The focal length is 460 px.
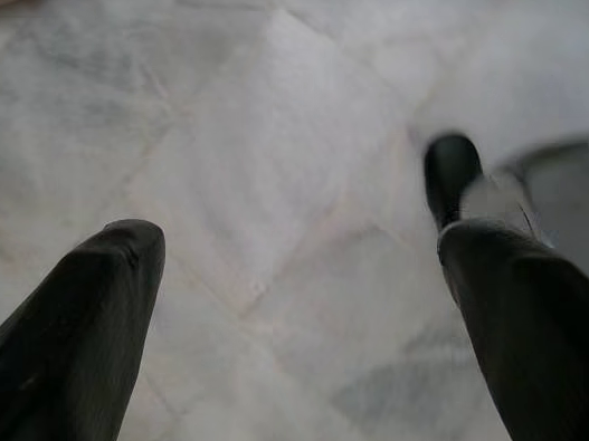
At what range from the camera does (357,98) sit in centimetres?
60.0

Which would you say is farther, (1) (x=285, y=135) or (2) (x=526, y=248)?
(1) (x=285, y=135)

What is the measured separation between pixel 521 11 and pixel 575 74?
9.9cm

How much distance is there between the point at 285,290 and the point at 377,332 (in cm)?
13.8

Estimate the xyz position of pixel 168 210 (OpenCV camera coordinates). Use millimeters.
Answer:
(-188, -15, 666)

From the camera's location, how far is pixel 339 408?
2.142 feet

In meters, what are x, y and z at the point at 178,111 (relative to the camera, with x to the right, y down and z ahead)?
(-0.169, -0.159, 0.647)

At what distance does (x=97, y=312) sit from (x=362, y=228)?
22.26 inches

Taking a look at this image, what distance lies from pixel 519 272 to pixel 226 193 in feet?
1.935

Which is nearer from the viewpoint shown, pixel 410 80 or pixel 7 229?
pixel 410 80

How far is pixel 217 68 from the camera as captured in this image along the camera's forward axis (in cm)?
63.0

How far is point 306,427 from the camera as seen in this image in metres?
0.665

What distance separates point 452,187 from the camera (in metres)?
0.568

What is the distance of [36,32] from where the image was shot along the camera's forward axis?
69.5 cm

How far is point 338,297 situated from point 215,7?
1.441 ft

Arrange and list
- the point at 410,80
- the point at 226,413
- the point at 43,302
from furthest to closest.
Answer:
the point at 226,413
the point at 410,80
the point at 43,302

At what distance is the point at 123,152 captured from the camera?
2.204 ft

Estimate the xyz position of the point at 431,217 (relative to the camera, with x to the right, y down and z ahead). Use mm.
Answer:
(178, -5, 601)

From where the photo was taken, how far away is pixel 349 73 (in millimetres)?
598

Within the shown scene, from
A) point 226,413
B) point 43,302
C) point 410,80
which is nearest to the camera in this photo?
point 43,302

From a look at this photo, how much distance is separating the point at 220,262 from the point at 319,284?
145mm

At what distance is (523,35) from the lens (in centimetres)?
55.8
